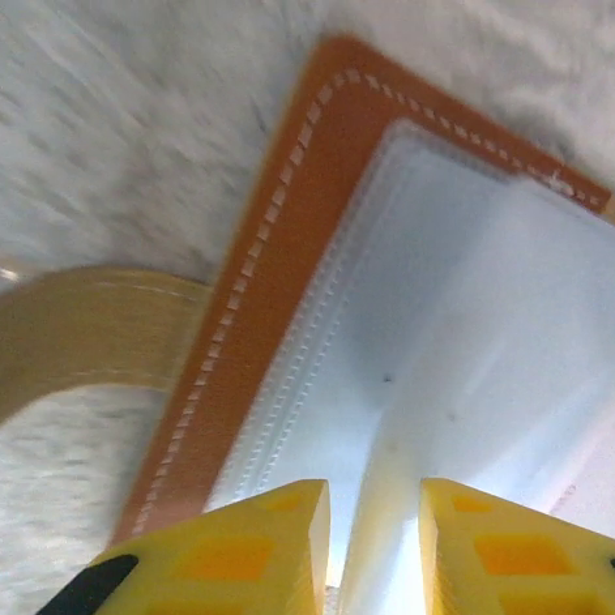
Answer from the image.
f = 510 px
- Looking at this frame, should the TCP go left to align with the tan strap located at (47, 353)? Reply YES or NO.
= YES.
